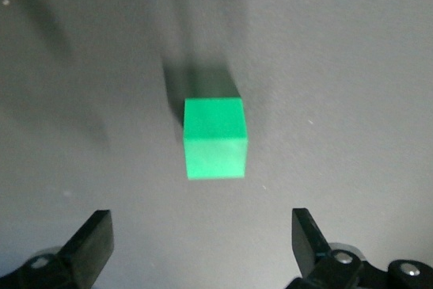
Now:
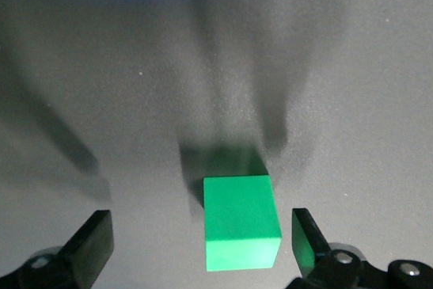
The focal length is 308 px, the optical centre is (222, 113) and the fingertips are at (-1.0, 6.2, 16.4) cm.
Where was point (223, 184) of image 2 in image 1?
[201, 103]
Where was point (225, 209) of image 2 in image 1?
[201, 121]
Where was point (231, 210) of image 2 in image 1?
[207, 121]
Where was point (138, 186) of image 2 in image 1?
[130, 111]
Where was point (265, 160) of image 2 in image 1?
[236, 80]
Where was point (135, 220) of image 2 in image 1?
[129, 147]
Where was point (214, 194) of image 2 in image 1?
[193, 110]
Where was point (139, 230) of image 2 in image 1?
[132, 158]
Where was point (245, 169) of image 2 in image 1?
[219, 90]
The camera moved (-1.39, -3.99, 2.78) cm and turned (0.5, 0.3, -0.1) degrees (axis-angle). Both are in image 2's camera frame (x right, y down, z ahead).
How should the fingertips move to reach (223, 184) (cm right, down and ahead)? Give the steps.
Same point in image 1: (201, 103)
Lens distortion: small
Corrected for the turn = (201, 103) rotated by (-0.5, -0.3, 0.1) degrees = (199, 106)
Disparity in y = 106 − 184 = -78 px
Pixels from centre = 106 − 113 = -7 px
Depth = (focal length × move down − pixels from centre × move ahead) / disparity = (308 × (-3.99) − (-7) × 2.78) / (-78) = (-1228.92 − (-19.46)) / (-78) = -1209.46 / (-78) = 15.5 cm
Right of the camera = (x − centre x) × depth / focal length = (223 − 222) × 15.5 / 308 = 0.1 cm
Down from the camera = (y − centre y) × depth / focal length = (184 − 113) × 15.5 / 308 = 3.6 cm
Offset = (right, down, depth) − fingertips = (0.1, 3.6, 15.5) − (-1.0, 6.2, 16.4) = (1.1, -2.6, -0.9) cm
Would closing now pinch that exact spot? no
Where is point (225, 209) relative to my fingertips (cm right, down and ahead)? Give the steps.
Same point in image 1: (201, 121)
Lens distortion: small
Corrected for the turn = (201, 121) rotated by (-0.5, -0.3, 0.1) degrees = (199, 124)
Disparity in y = 124 − 209 = -85 px
Pixels from centre = 124 − 113 = 11 px
Depth = (focal length × move down − pixels from centre × move ahead) / disparity = (308 × (-3.99) − 11 × 2.78) / (-85) = (-1228.92 − 30.58) / (-85) = -1259.5 / (-85) = 14.8 cm
Right of the camera = (x − centre x) × depth / focal length = (225 − 222) × 14.8 / 308 = 0.1 cm
Down from the camera = (y − centre y) × depth / focal length = (209 − 113) × 14.8 / 308 = 4.6 cm
Offset = (right, down, depth) − fingertips = (0.1, 4.6, 14.8) − (-1.0, 6.2, 16.4) = (1.1, -1.6, -1.6) cm
Would closing now pinch that exact spot? maybe
